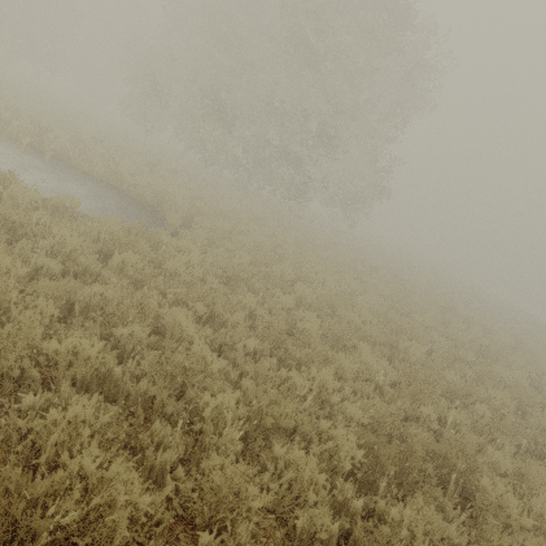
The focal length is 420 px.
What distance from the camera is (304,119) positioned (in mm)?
22853

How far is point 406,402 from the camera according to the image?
285 inches

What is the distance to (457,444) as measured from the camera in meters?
6.28

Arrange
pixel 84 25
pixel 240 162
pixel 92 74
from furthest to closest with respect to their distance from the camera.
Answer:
pixel 84 25
pixel 92 74
pixel 240 162

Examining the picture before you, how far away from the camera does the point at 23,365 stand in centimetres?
406

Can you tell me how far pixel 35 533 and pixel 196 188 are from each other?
53.4ft

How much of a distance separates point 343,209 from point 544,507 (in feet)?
92.0

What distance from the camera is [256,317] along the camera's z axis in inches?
337

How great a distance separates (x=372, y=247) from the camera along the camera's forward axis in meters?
32.7

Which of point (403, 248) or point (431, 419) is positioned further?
point (403, 248)

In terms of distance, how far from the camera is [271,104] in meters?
20.9

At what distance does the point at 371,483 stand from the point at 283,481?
1.46 metres

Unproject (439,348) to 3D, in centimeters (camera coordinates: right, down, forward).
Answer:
(468, 207, 1192)

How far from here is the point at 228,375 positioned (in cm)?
579

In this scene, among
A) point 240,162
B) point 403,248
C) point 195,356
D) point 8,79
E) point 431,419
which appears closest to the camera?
point 195,356

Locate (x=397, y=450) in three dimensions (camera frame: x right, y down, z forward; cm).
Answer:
(147, 207, 511)

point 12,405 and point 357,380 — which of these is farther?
point 357,380

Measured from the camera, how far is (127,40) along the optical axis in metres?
32.1

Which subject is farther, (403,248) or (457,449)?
(403,248)

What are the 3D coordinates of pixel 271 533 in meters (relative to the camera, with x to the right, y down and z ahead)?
(-0.01, 2.38, 4.07)
